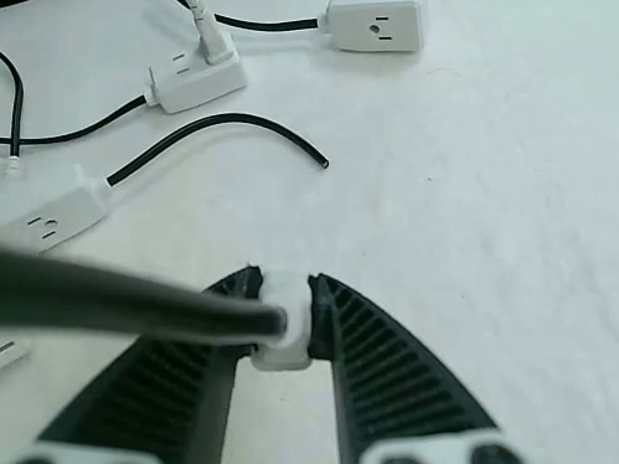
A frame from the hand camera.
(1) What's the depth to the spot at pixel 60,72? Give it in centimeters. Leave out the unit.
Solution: 32.5
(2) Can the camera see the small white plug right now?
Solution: Yes
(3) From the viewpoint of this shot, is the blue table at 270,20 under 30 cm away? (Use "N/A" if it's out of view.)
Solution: N/A
